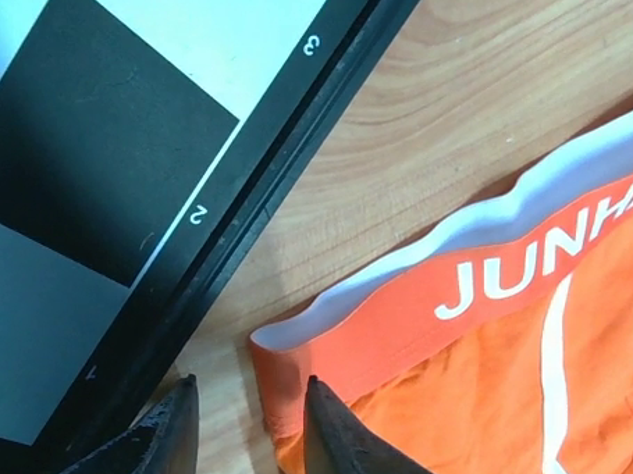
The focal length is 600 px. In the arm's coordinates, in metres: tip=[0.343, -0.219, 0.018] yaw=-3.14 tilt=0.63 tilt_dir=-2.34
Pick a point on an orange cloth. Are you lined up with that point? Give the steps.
Orange cloth: at (541, 359)
Going straight down, the gripper lands at: (232, 372)
Gap right in the image ≈ 0.117 m
Gap up in the image ≈ -0.022 m (measured in the arm's xy plane; from this camera angle, the point appears above the landing spot)
Image right, in the arm's axes = (cos(yaw), sin(yaw)) = (cos(-3.14), sin(-3.14)) = (-1.000, -0.002)
Image up, in the arm's axes = (-sin(yaw), cos(yaw)) = (0.002, -1.000)
Move = gap right × image right + gap up × image up = 0.117 × (-1.000, -0.002) + (-0.022) × (0.002, -1.000) = (-0.117, 0.022) m
New position = tip + move = (0.343, -0.219) + (-0.117, 0.022) = (0.226, -0.197) m
Distance to move = √((-0.117)² + 0.022²) = 0.119 m
Lined up (within 0.02 m)? 0.119 ≥ 0.02, so no
